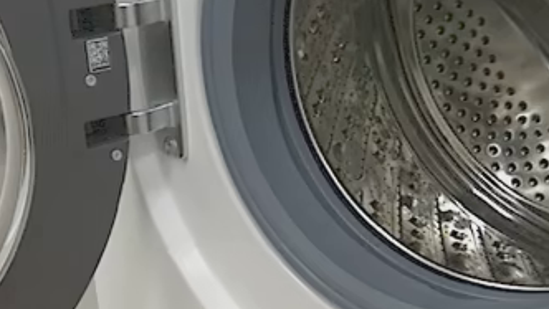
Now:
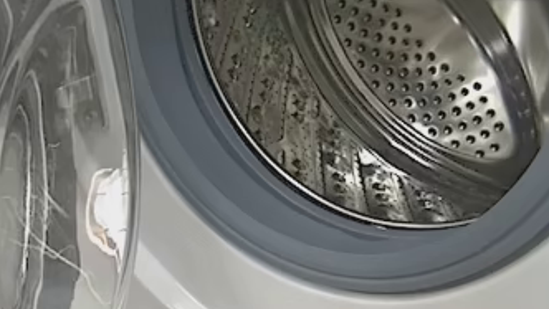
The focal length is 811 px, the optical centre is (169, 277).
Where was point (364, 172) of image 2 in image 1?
[442, 219]
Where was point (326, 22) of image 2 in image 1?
[414, 62]
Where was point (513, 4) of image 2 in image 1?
out of view
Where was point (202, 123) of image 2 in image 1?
[290, 161]
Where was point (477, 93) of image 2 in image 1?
out of view
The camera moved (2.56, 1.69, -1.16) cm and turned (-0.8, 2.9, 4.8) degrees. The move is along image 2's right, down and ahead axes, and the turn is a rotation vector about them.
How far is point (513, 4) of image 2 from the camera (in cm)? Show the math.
Same point in image 1: out of view, so can't triangulate
Estimated depth ≈ 72.8 cm
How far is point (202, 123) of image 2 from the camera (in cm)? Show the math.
Same point in image 1: (290, 161)
Lens distortion: small
Without the rotation = (290, 161) rotated by (0.8, -2.9, -4.8) degrees = (238, 142)
Parallax in x = 238 - 202 = 36 px
Pixels from centre = 238 - 169 = 69 px
Depth = (focal length × move right - pixels from centre × move ahead) / parallax = (811 × 2.56 - 69 × (-1.16)) / 36 = (2076.16 - (-80.04)) / 36 = 2156.2 / 36 = 59.9 cm
